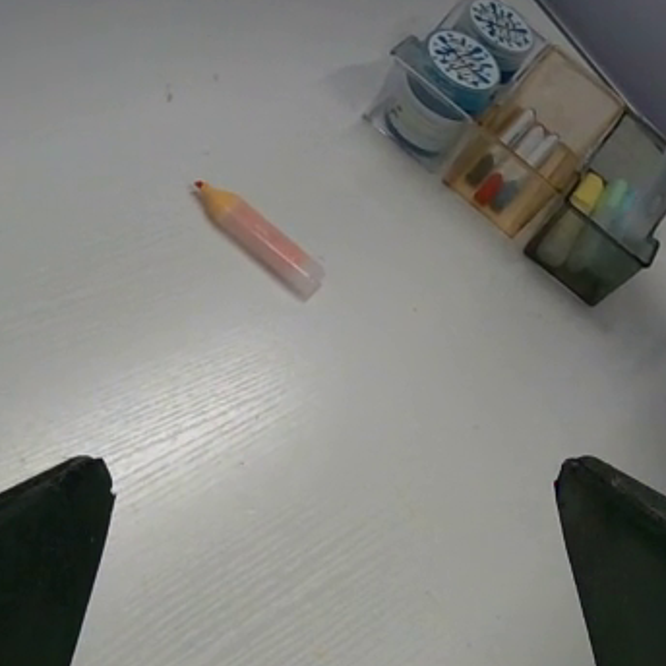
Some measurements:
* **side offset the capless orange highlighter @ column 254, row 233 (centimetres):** left: 6.2
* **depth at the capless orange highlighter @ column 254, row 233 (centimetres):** 48.7
